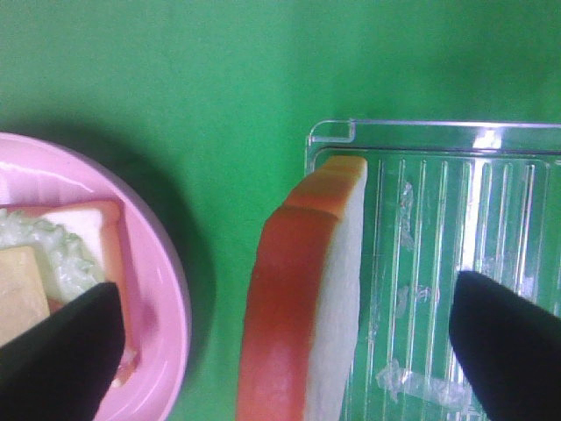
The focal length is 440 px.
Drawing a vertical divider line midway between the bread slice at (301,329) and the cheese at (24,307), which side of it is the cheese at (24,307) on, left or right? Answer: Left.
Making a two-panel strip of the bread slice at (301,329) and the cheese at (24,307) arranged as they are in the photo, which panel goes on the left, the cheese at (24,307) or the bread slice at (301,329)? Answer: The cheese.
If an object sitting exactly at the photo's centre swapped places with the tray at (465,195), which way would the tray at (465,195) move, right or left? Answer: Left.
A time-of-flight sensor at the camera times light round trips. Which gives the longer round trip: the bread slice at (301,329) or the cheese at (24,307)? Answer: The cheese.
